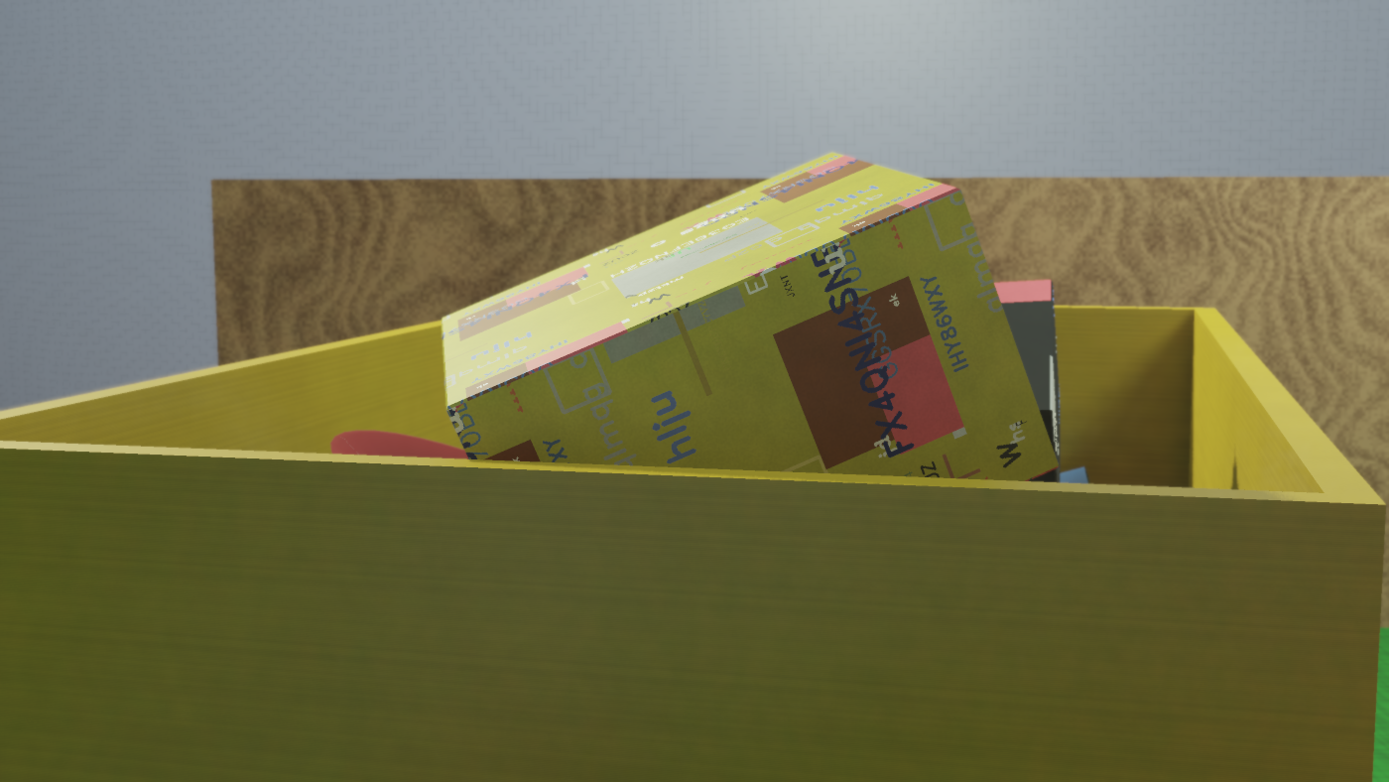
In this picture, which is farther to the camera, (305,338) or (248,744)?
(305,338)

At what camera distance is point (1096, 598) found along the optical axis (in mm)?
384

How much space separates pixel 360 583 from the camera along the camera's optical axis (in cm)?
42.9

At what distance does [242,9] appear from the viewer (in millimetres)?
4408

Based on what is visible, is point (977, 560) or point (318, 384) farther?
point (318, 384)

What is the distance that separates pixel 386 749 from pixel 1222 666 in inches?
8.31

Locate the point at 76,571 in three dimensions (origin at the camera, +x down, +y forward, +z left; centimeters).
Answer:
(4.9, 44.9, 16.8)

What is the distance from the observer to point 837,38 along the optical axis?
3.961 m

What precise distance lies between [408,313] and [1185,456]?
49.3cm

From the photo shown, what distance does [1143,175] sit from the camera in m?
3.797

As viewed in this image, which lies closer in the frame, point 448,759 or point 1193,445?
point 448,759

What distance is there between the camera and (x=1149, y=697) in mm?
384

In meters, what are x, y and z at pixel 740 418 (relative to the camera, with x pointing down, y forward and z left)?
(0.007, 0.453, -0.013)

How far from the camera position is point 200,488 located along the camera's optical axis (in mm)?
437

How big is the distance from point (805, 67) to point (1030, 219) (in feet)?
9.866

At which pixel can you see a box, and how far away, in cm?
[762,342], 44.9 cm

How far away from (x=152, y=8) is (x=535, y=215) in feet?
12.454

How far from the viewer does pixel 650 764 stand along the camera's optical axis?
415mm
